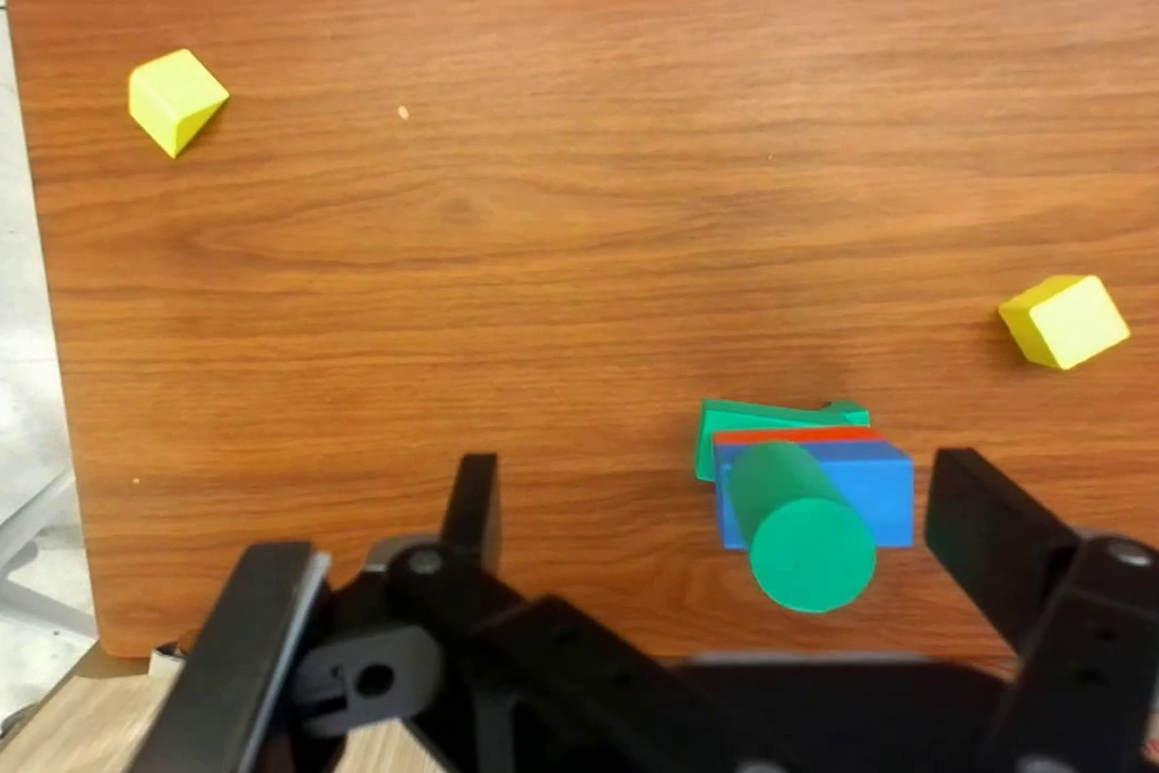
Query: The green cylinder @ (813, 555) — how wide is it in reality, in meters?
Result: 0.029 meters.
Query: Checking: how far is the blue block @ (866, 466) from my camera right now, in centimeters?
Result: 25.2 centimeters.
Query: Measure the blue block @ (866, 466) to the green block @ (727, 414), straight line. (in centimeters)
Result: 7.1 centimeters.
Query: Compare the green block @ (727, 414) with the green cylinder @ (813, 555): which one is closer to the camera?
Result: The green cylinder.
